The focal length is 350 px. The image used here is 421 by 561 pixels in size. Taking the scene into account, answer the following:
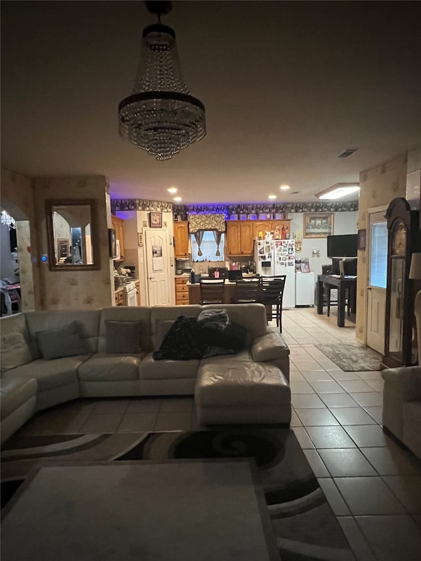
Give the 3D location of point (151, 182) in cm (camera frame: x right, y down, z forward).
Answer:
(-94, -157, 561)

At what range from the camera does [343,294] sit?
657cm

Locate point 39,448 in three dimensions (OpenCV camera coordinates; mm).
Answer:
(-1300, 1272, 2660)

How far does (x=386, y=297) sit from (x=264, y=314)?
59.9 inches

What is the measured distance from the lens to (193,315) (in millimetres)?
3896

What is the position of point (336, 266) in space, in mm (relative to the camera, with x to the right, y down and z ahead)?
(2776, -319, 7727)

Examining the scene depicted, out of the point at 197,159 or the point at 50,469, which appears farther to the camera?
the point at 197,159

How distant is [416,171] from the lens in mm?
3867

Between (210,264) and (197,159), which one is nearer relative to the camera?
(197,159)

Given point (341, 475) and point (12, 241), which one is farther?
point (12, 241)

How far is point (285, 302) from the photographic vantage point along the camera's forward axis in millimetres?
8328

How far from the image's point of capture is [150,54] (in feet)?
6.19

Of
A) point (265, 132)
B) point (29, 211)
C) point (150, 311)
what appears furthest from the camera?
point (29, 211)

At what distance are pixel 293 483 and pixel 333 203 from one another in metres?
7.53

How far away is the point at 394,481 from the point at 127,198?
6.57m

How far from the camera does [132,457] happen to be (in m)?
2.52

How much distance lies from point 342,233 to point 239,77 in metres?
7.12

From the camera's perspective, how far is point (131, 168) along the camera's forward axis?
462 cm

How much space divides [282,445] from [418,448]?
0.91 m

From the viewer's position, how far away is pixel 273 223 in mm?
8508

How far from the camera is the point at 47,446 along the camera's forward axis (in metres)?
2.69

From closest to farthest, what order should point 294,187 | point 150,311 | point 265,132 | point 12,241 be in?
point 265,132 < point 150,311 < point 294,187 < point 12,241

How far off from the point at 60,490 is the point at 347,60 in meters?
3.13
